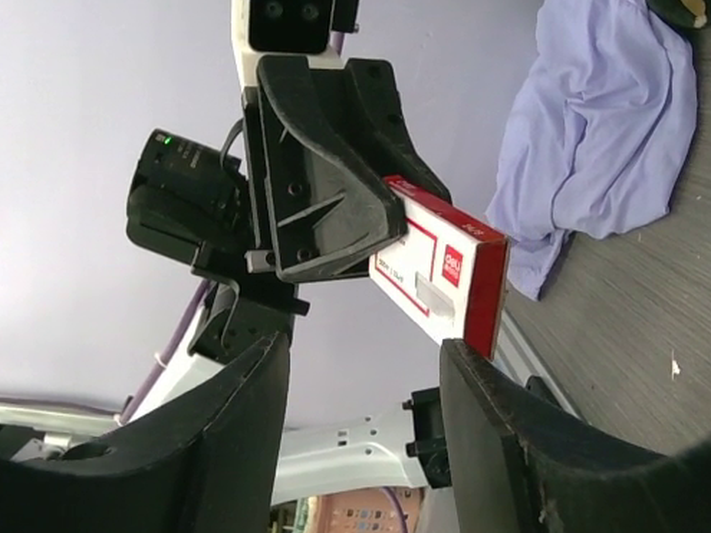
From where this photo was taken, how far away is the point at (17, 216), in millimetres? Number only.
716
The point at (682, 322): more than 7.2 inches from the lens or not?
Yes
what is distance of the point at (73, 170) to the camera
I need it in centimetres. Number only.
70.0
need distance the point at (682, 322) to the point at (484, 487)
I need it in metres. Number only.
0.383
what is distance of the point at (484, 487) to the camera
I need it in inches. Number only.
3.5
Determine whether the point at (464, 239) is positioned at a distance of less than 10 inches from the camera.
Yes
